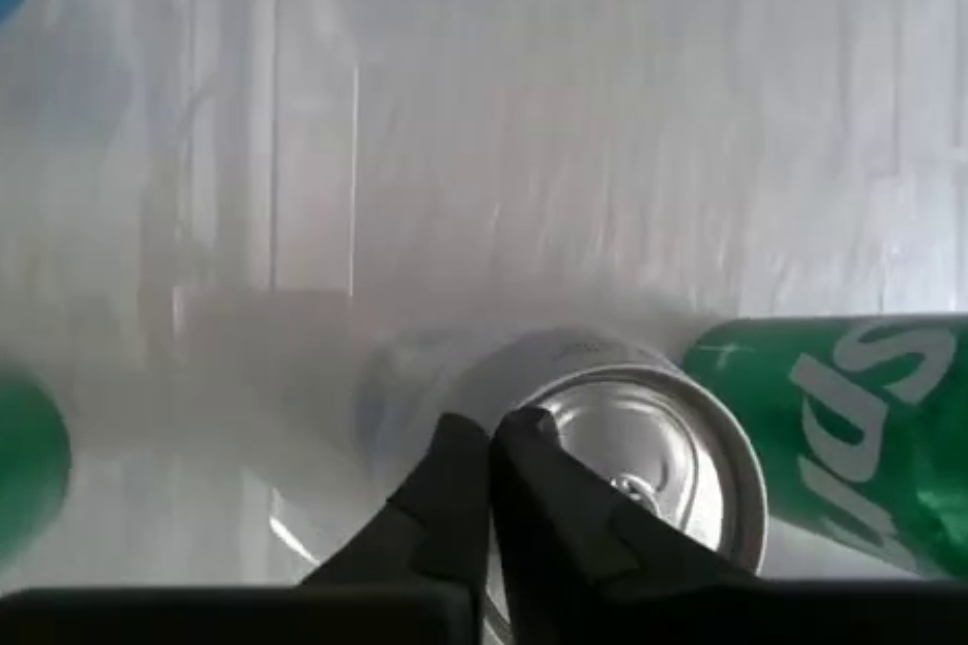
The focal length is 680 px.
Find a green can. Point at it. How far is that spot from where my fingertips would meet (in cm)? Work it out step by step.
Where the fingertips would meet: at (495, 444), depth ≈ 10.9 cm
Green can: at (904, 411), depth ≈ 14.5 cm
Ahead = object depth - fingertip depth = 14.5 - 10.9 = 3.6 cm
Right of the fingertips ≈ 9.2 cm
Down from the fingertips ≈ -0.1 cm
Distance = sqrt(ahead^2 + right^2 + down^2) = sqrt(3.6^2 + 9.2^2 + (-0.1)^2) = 9.9 cm
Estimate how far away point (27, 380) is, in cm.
20.0
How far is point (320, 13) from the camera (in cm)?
21.7
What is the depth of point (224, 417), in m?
0.21
